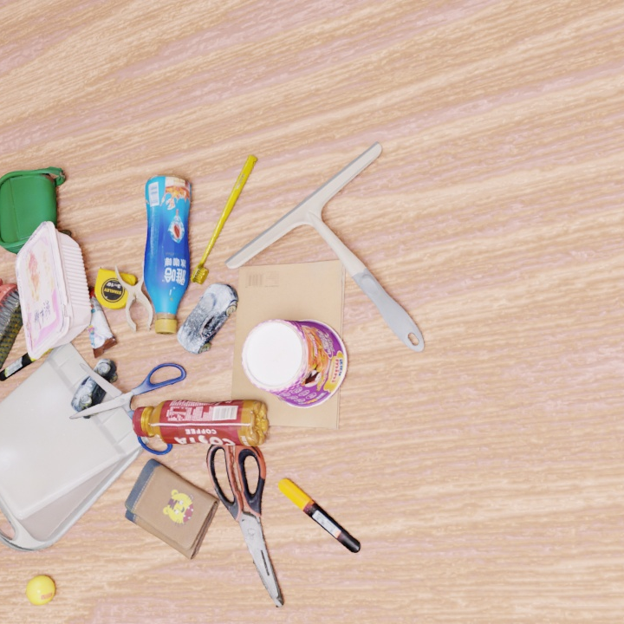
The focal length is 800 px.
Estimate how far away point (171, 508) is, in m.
1.030
